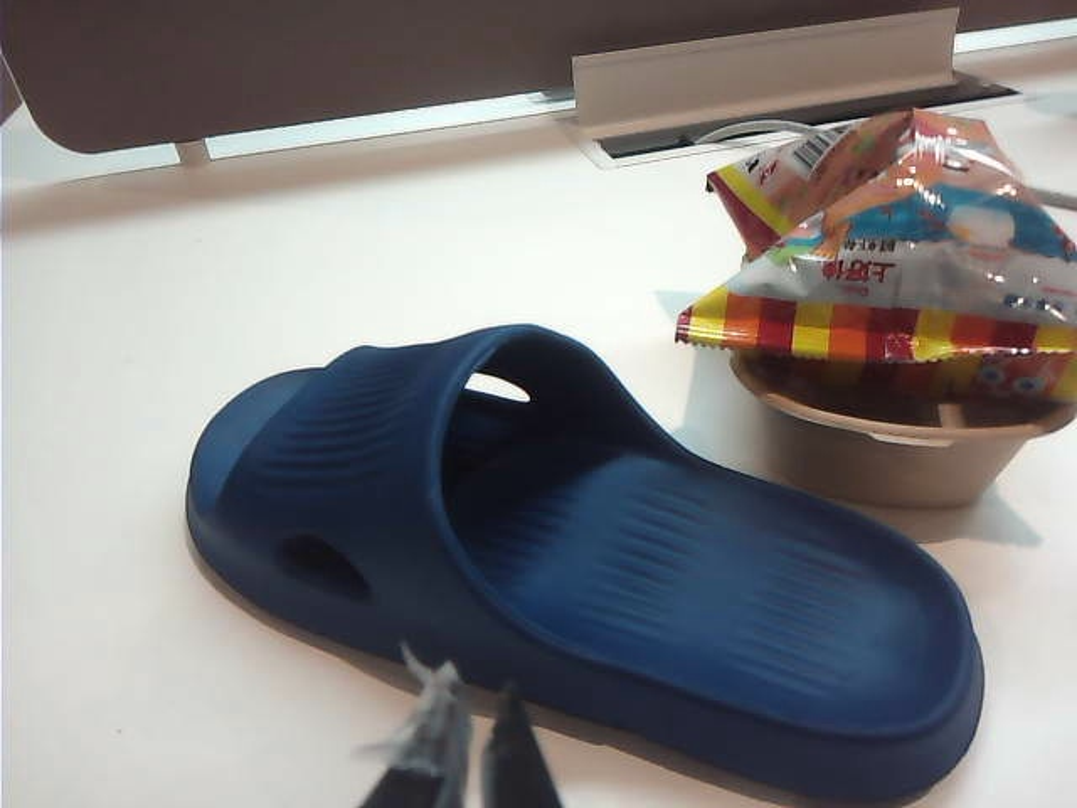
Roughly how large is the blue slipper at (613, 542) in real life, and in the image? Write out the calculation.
Actual size: about 27.3 cm
Endpoints: (220, 414), (980, 662)
Size in pixels = sqrt((980 - 220)^2 + (662 - 414)^2) = 799 px
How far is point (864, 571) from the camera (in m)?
0.23
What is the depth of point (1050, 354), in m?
0.22
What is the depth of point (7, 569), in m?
0.28
